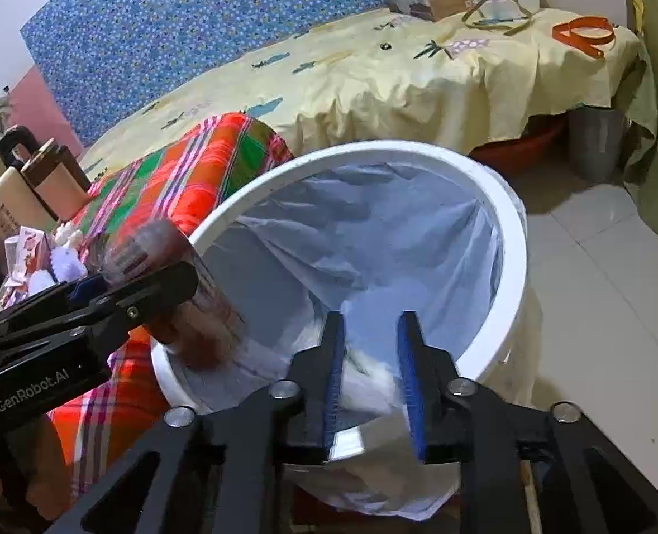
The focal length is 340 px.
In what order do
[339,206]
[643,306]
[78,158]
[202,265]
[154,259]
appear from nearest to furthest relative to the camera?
[154,259] → [202,265] → [339,206] → [643,306] → [78,158]

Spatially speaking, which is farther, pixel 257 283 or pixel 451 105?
pixel 451 105

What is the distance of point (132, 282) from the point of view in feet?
0.430

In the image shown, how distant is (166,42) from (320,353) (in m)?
1.613

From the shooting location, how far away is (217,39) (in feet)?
3.922

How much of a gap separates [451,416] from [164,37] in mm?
1656

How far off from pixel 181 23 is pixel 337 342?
159.2cm

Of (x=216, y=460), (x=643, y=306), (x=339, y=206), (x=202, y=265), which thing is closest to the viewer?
(x=216, y=460)

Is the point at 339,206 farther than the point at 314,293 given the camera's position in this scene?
No

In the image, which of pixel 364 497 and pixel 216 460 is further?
pixel 364 497

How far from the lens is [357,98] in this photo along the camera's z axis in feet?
1.860

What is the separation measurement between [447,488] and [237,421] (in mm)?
175

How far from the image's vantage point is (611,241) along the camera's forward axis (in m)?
0.635

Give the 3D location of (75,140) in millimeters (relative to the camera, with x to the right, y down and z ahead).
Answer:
(-1329, -603, 1334)

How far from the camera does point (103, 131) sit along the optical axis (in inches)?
53.41

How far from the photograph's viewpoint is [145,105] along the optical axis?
1327mm

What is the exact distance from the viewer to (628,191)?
0.689 metres

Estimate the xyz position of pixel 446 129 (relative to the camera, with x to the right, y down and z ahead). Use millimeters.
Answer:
(217, -257, 581)

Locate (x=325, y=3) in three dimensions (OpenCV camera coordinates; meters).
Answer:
(-0.043, -1.111, 1.150)

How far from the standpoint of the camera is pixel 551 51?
0.481 m

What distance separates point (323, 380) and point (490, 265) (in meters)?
0.140

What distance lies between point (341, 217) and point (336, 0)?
1367 millimetres

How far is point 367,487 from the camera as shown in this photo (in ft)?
0.515
